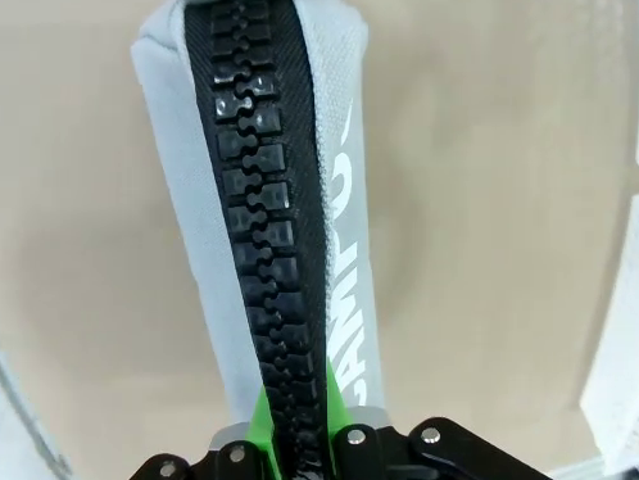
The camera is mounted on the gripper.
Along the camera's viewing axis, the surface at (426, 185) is 25 cm out.
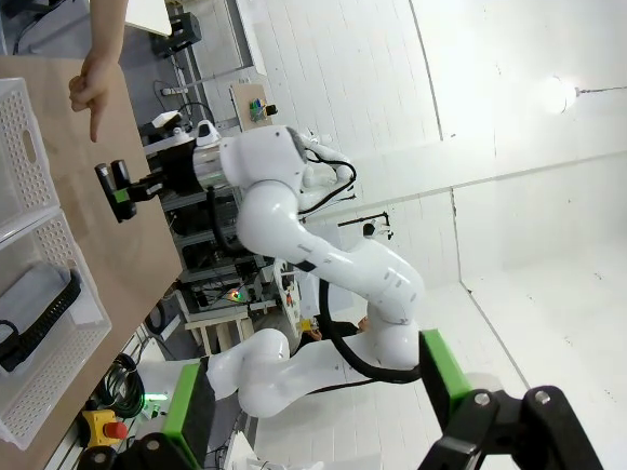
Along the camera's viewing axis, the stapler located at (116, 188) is 65 cm out.
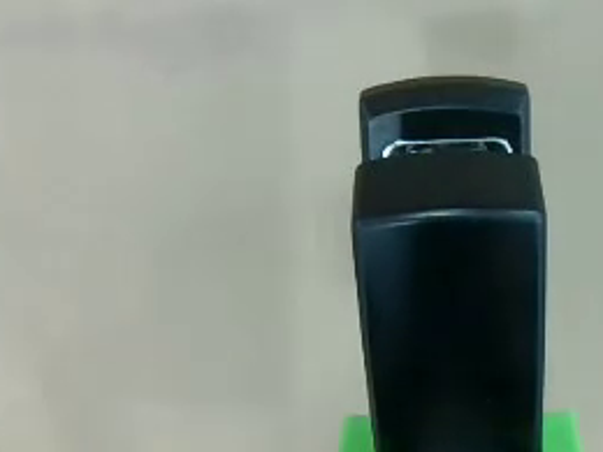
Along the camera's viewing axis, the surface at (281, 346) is 25 cm out.
